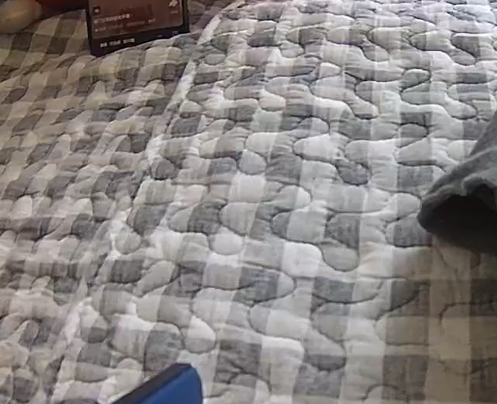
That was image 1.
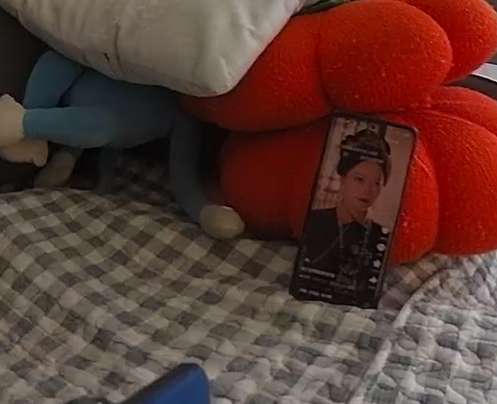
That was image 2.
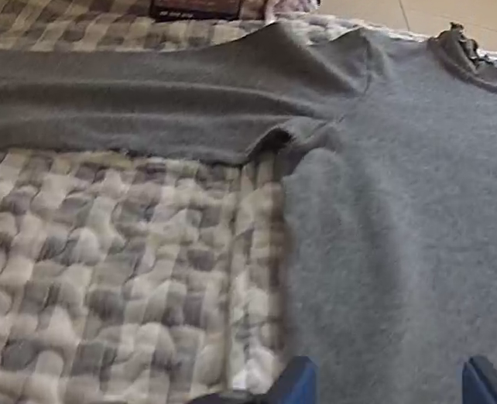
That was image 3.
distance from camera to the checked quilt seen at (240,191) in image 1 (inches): 10.3
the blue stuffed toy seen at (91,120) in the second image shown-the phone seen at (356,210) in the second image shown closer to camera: phone
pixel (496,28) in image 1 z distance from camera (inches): 12.2
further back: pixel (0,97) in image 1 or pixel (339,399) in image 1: pixel (0,97) in image 1
